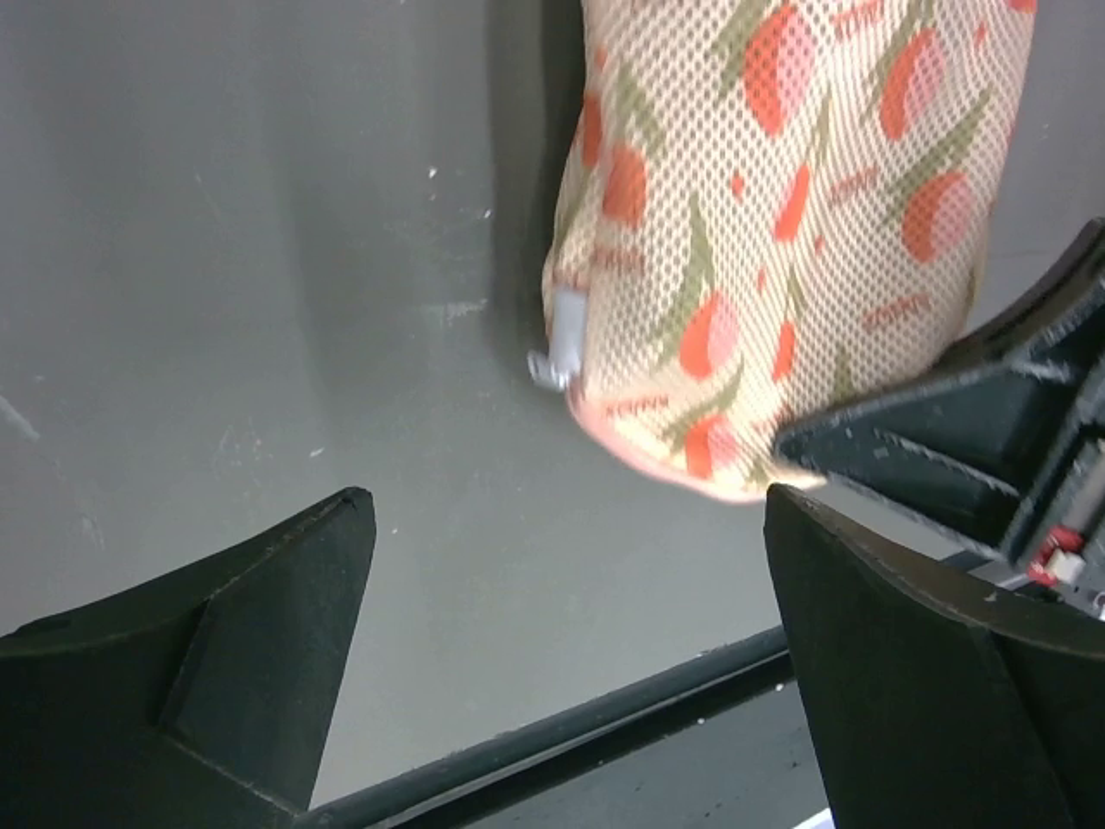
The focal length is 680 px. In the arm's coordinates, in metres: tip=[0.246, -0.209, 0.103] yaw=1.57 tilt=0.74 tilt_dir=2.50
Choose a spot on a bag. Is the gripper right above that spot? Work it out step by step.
Bag: at (784, 171)
Going straight down, the gripper lands at: (438, 403)
Error right in the picture ≈ 0.086 m
Error up in the picture ≈ 0.072 m
Picture right, in the arm's axes = (cos(yaw), sin(yaw)) = (cos(1.57), sin(1.57)) = (0.001, 1.000)
Picture up, in the arm's axes = (-sin(yaw), cos(yaw)) = (-1.000, 0.001)
Move = error right * picture right + error up * picture up = 0.086 * (0.001, 1.000) + 0.072 * (-1.000, 0.001) = (-0.072, 0.086) m
Goal = tip + move = (0.246, -0.209) + (-0.072, 0.086) = (0.174, -0.123) m
Length of the move = sqrt((-0.072)^2 + 0.086^2) = 0.112 m
Lined up (within 0.02 m)? 0.112 >= 0.02, so no
